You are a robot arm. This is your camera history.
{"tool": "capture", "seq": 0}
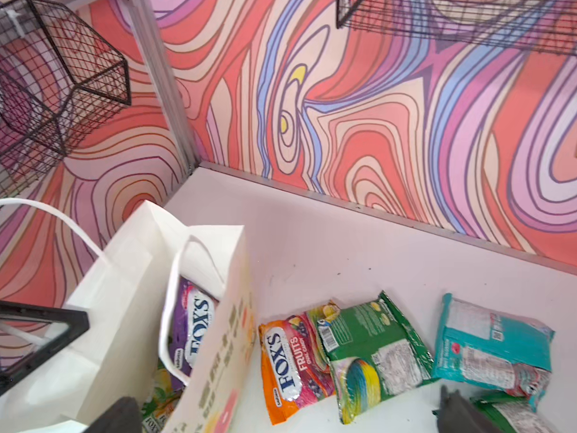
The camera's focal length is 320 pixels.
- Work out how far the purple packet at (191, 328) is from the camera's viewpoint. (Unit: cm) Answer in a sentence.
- The purple packet at (191, 328) sits about 34.3 cm away.
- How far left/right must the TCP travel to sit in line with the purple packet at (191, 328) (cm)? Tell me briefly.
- 9.6 cm left, more or less.
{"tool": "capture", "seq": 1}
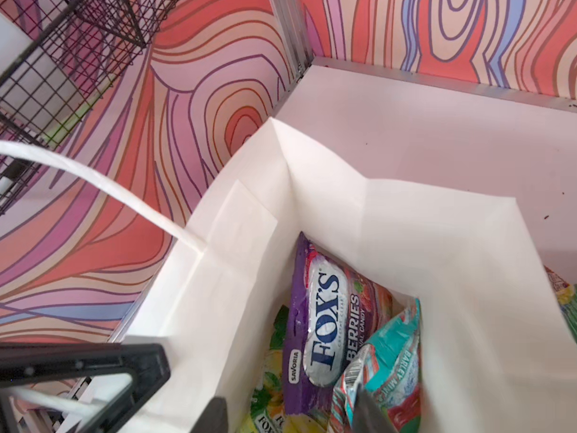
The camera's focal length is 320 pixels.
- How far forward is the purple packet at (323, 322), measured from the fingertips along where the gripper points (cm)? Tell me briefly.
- 13.5 cm ahead.
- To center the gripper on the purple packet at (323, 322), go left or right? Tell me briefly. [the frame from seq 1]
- Right, no doubt.
